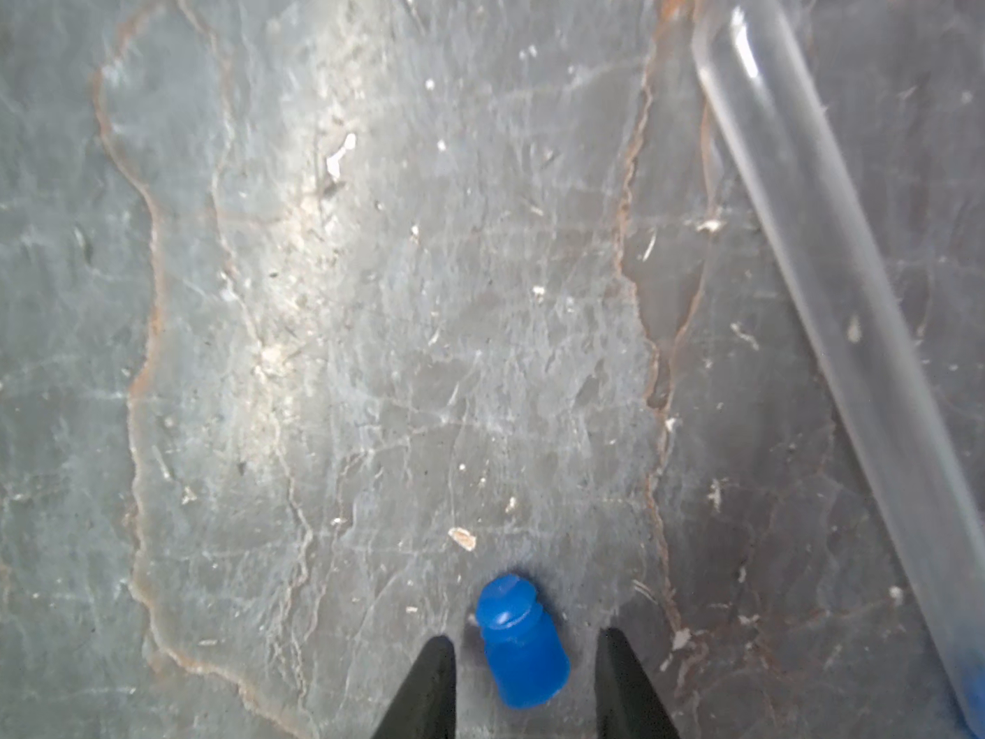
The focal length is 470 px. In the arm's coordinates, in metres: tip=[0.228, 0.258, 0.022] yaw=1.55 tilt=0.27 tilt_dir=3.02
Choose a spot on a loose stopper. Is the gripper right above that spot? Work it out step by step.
Loose stopper: pixel (524, 656)
Going straight down, the gripper lands at: (520, 651)
Error right in the picture ≈ 0.001 m
Error up in the picture ≈ -0.001 m
Picture right, in the arm's axes = (cos(yaw), sin(yaw)) = (cos(1.55), sin(1.55)) = (0.021, 1.000)
Picture up, in the arm's axes = (-sin(yaw), cos(yaw)) = (-1.000, 0.021)
Move = error right × picture right + error up × picture up = 0.001 × (0.021, 1.000) + (-0.001) × (-1.000, 0.021) = (0.001, 0.001) m
New position = tip + move = (0.228, 0.258) + (0.001, 0.001) = (0.229, 0.259) m
Distance to move = √(0.001² + 0.001²) = 0.001 m
Lined up (within 0.02 m)? 0.001 < 0.02, so yes
